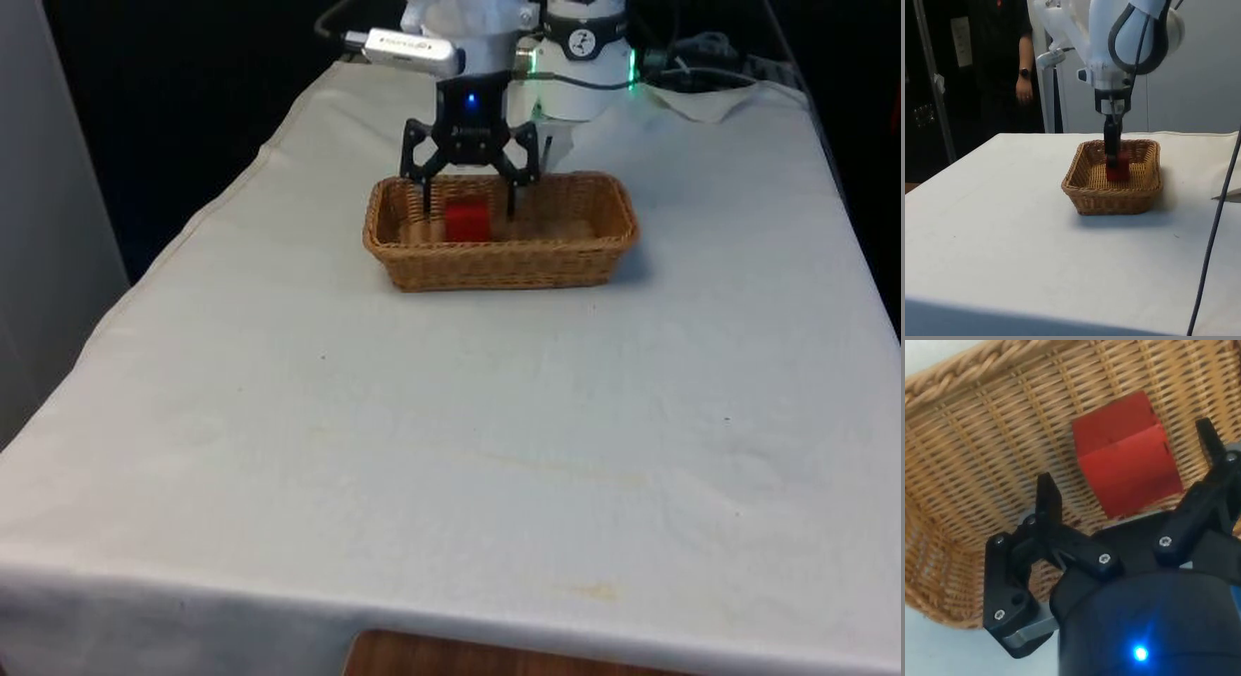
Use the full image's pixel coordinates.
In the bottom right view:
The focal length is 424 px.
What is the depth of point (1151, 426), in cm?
22.1
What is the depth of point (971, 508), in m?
0.315
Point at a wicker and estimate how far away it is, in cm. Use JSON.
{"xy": [953, 465], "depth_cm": 29.1}
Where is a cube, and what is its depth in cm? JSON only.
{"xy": [1126, 453], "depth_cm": 22.7}
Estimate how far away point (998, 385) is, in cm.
26.1
